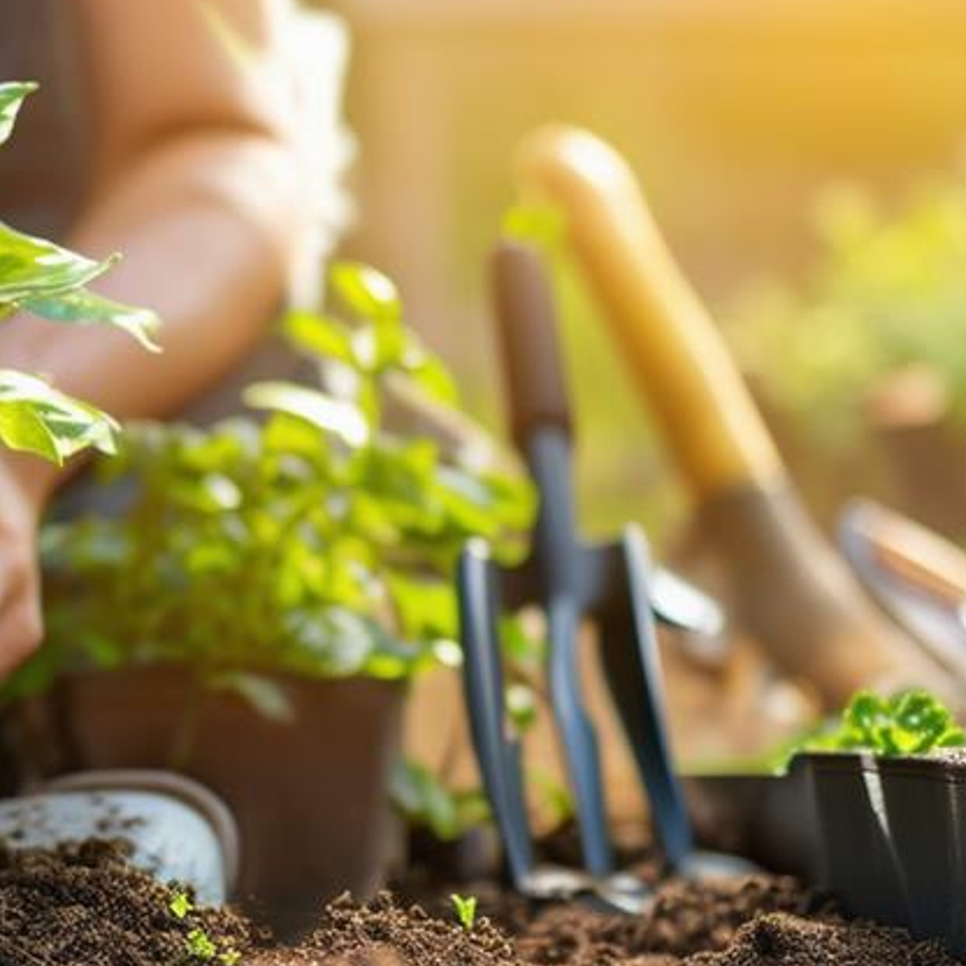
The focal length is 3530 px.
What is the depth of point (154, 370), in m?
1.36
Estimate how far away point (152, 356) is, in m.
1.35
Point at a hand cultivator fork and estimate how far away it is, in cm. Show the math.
Location: (565, 609)
Endpoints: (514, 244), (604, 902)
Apparent size = sqrt((604 - 514)^2 + (902 - 244)^2) = 664 px
Real size ≈ 26.3 cm
Depth = focal length * real size / apparent size = 3530 * 26.3 / 664 = 139.8 cm
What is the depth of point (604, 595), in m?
1.41
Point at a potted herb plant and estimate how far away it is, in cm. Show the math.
Location: (277, 597)
Endpoints: (240, 895), (379, 275)
Apparent size = sqrt((379 - 240)^2 + (895 - 275)^2) = 635 px
Real size ≈ 25.1 cm
Depth = focal length * real size / apparent size = 3530 * 25.1 / 635 = 139.5 cm
